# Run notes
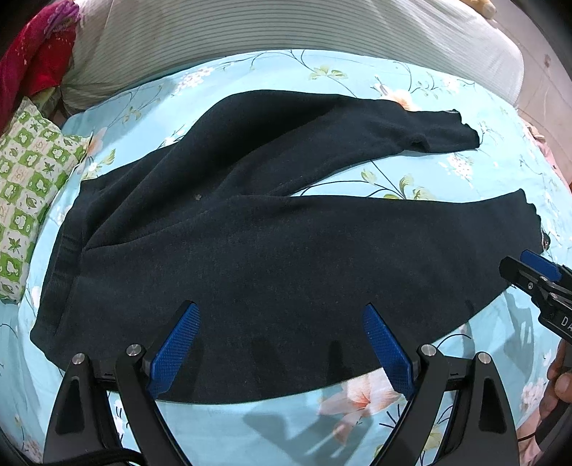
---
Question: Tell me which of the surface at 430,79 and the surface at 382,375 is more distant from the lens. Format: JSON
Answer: {"result": "surface at 430,79"}

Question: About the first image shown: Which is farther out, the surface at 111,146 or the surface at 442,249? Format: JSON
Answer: {"result": "surface at 111,146"}

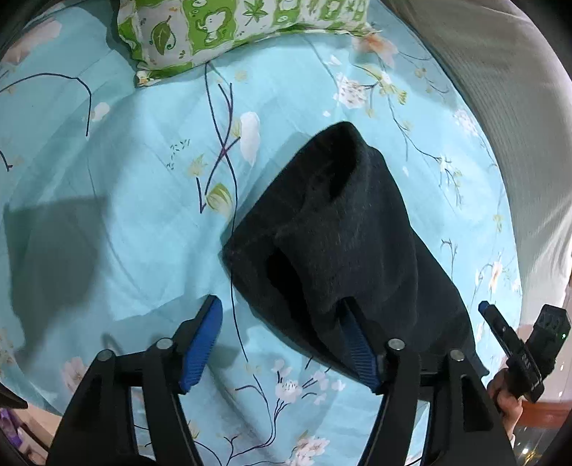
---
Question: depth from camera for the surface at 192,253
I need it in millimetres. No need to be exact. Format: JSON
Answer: {"result_mm": 133}

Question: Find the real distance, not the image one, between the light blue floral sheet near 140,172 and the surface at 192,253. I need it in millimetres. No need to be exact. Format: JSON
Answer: {"result_mm": 64}

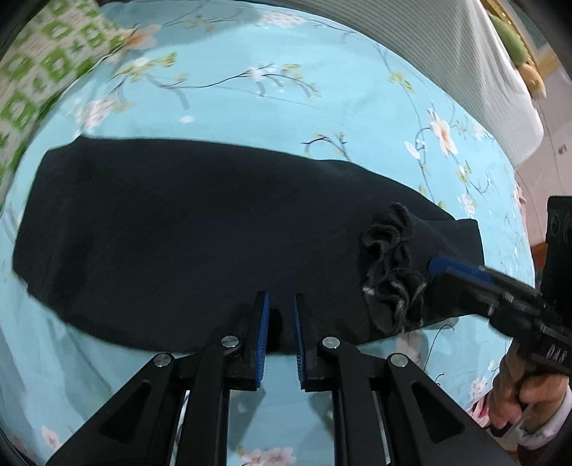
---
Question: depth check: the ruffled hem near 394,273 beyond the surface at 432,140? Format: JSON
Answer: {"result": false}

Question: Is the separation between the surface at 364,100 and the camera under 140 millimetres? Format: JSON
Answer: {"result": false}

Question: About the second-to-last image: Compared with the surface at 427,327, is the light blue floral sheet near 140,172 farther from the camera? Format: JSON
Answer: {"result": false}

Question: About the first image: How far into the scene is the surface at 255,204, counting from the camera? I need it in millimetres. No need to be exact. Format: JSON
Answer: {"result_mm": 196}

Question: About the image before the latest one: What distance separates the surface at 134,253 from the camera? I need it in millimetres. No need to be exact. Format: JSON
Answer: {"result_mm": 115}

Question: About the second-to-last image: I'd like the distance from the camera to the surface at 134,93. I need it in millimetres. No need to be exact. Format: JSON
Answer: {"result_mm": 117}

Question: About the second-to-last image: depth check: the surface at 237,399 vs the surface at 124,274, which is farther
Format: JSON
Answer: {"result": "surface at 237,399"}

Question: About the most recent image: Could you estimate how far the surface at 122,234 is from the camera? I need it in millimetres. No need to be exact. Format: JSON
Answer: {"result_mm": 118}

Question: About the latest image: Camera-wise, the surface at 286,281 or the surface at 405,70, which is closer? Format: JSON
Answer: {"result": "surface at 286,281"}

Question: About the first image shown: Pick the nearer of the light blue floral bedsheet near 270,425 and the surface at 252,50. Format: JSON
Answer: {"result": "light blue floral bedsheet near 270,425"}

